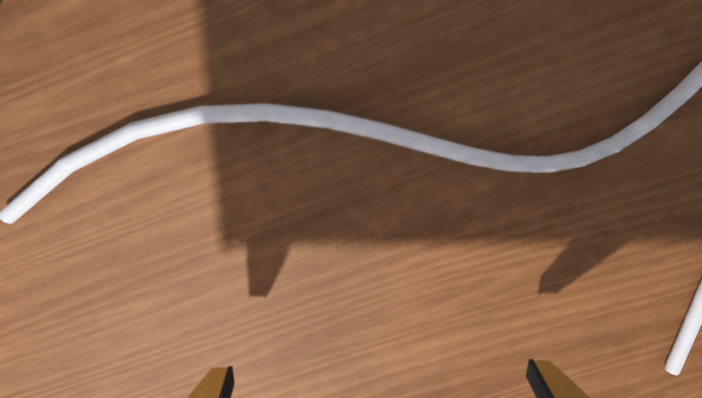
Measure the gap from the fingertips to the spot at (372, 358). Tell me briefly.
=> 20mm, roughly.
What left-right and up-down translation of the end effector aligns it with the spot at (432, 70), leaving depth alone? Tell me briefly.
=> 12mm right and 69mm up.
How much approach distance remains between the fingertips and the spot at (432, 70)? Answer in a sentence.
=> The spot at (432, 70) is 20mm ahead.
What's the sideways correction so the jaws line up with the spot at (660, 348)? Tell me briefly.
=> Probably 82mm right.
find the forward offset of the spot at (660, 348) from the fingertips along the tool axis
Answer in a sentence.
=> I'd say 16mm.
